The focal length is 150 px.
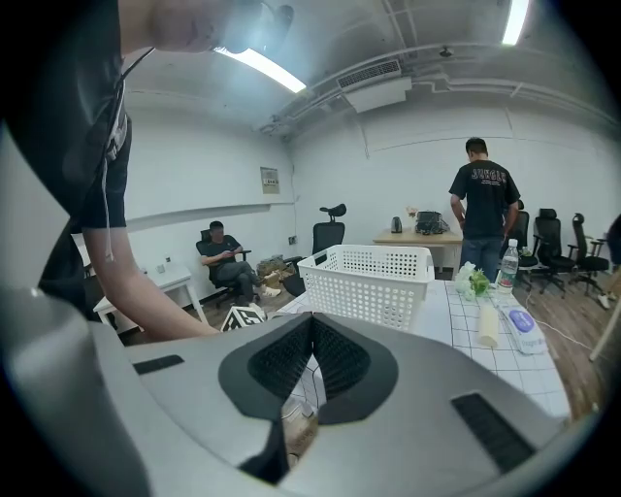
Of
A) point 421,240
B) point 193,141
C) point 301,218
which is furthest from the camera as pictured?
point 301,218

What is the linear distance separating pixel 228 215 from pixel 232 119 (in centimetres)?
190.0

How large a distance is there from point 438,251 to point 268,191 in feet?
11.173

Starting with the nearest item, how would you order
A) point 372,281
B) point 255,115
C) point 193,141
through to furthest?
point 372,281 → point 193,141 → point 255,115

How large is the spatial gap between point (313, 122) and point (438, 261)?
11.915 feet

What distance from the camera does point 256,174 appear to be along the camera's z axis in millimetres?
2661

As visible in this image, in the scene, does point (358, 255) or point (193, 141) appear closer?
point (358, 255)

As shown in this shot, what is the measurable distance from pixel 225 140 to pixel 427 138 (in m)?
3.417

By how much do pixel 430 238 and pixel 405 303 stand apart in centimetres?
160.6

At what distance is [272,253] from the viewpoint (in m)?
3.132

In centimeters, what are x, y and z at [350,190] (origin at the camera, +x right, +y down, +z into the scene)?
(70.7, -102.3, 266.8)

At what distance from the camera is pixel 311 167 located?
302.8 centimetres

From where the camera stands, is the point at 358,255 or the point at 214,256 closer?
the point at 358,255

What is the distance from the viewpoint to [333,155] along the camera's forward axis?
2.678 m

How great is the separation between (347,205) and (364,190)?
42.5 centimetres

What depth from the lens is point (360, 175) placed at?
2483 millimetres

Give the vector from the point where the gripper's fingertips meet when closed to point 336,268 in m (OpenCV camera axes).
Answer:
(0.102, 0.050, 0.505)

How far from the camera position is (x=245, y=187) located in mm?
2506

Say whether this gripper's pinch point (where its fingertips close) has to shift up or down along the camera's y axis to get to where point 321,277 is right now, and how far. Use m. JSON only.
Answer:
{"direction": "down", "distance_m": 0.036}

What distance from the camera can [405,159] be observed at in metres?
1.976

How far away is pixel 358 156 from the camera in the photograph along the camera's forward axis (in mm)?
2408

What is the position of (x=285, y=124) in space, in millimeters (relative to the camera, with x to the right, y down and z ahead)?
(-589, -2507, 2546)

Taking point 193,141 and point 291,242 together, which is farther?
point 291,242

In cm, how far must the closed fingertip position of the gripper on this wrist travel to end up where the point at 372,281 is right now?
23.7

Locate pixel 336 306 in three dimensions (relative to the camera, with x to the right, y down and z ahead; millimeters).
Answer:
(62, 173, 387)

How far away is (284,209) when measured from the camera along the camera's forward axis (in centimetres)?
332.2

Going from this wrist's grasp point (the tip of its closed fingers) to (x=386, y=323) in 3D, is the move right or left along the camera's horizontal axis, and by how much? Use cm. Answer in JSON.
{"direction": "right", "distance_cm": 18.3}
